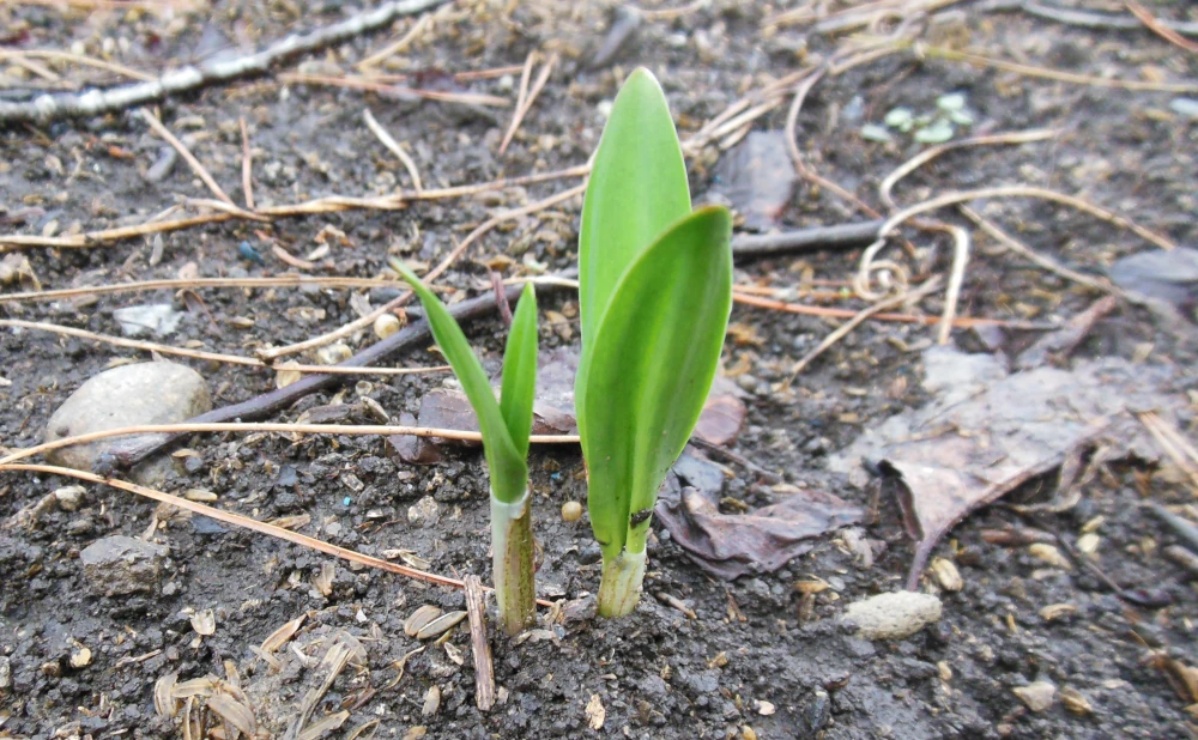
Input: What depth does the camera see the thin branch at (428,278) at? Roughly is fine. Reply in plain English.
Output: Its depth is about 240 mm.
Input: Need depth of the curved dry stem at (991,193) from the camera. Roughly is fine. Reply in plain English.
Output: It's about 290 mm away.
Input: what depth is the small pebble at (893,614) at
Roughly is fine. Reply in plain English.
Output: Maybe 189 mm.
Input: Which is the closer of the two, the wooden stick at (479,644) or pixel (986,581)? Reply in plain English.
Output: That would be the wooden stick at (479,644).
